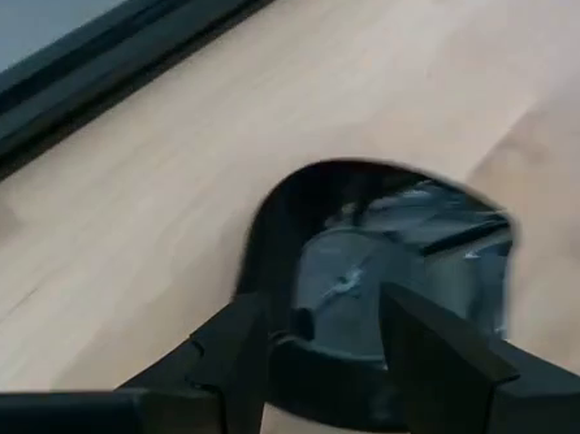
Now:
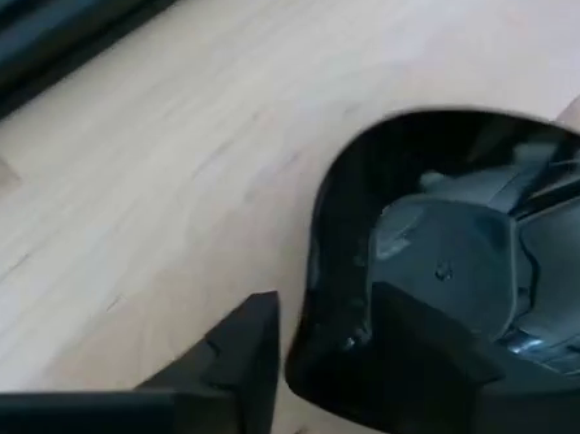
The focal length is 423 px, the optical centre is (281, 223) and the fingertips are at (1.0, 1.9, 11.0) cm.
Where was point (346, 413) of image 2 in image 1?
[310, 415]
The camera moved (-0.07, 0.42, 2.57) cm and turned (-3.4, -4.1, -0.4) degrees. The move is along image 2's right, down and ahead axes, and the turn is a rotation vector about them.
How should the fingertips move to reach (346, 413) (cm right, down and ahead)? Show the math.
Match in image 1: (310, 415)
Lens distortion: small
With the camera's turn undone = (310, 415) rotated by (3.4, 4.1, 0.4) degrees = (338, 387)
Parallax in y = 387 - 413 = -26 px
Pixels from centre = 387 - 223 = 164 px
Depth = (focal length · move down - pixels from centre · move ahead) / parallax = (423 · 0.42 - 164 · 2.57) / (-26) = (177.66 - 421.48) / (-26) = -243.82 / (-26) = 9.4 cm
Right of the camera = (x - centre x) · depth / focal length = (346 - 281) · 9.4 / 423 = 1.4 cm
Down from the camera = (y - centre y) · depth / focal length = (413 - 223) · 9.4 / 423 = 4.2 cm
From the fingertips = (right, down, depth) - fingertips = (1.4, 4.2, 9.4) - (1.0, 1.9, 11.0) = (0.4, 2.3, -1.6) cm
Between the fingers? maybe
